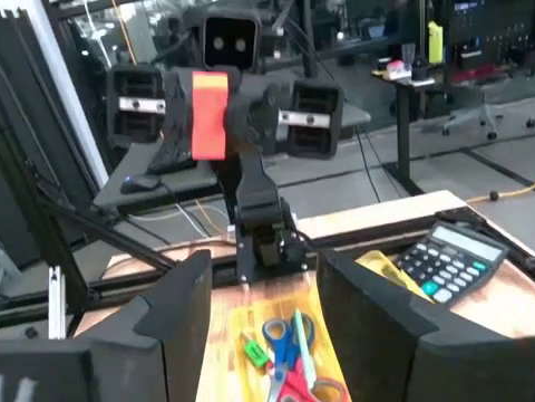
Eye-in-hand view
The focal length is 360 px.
Is moving left what the blue-handled scissors must do to come in line with the stationary gripper? True or false? true
With a forward move of 10 cm, do the fingertips end up beyond where they'd be level with the blue-handled scissors? True or false? false
